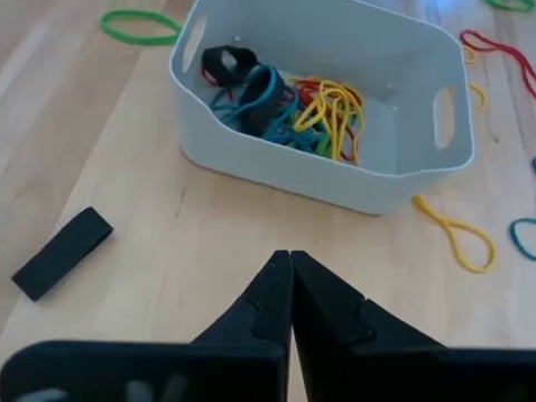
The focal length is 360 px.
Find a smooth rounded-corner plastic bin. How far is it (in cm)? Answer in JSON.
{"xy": [336, 38], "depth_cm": 29.8}
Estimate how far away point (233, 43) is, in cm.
31.8
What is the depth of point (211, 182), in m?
0.27
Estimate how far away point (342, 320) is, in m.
0.06
